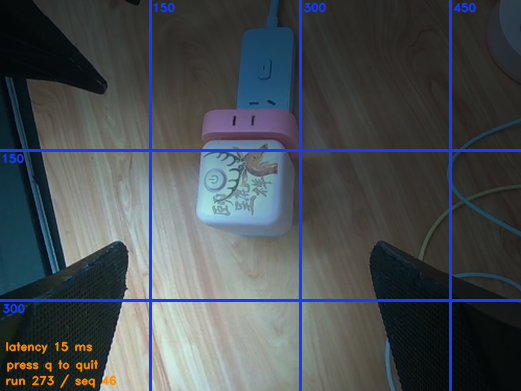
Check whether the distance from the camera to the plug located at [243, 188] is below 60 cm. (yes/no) yes
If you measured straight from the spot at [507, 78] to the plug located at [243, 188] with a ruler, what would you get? roughly 23.1 cm
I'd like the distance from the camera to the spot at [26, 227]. roughly 37.9 cm
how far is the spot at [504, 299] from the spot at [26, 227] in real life roughly 40.0 cm
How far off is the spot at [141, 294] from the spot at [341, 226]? roughly 18.0 cm
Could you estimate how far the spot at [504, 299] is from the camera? roughly 9.5 cm
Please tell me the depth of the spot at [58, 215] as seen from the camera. roughly 37.7 cm
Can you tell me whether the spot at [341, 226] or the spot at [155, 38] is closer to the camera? the spot at [341, 226]
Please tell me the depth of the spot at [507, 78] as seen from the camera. roughly 31.9 cm
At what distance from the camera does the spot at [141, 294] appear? roughly 34.7 cm
